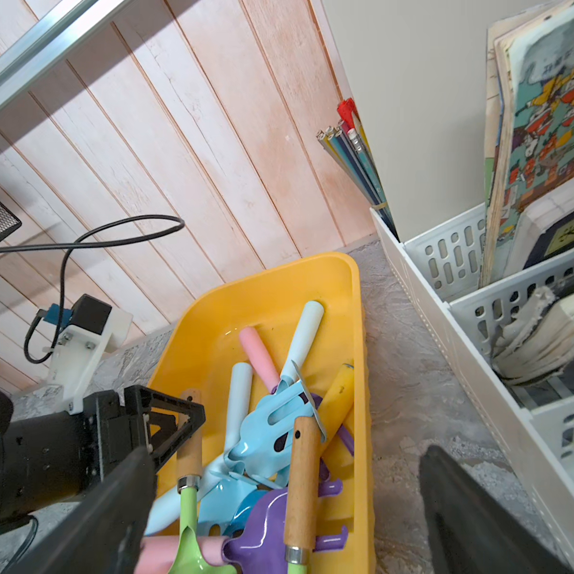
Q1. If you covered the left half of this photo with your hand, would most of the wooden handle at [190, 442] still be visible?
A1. No.

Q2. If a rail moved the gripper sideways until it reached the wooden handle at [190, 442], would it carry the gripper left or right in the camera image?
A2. Left.

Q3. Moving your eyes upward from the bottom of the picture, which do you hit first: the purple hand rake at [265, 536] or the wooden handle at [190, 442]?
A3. The purple hand rake.

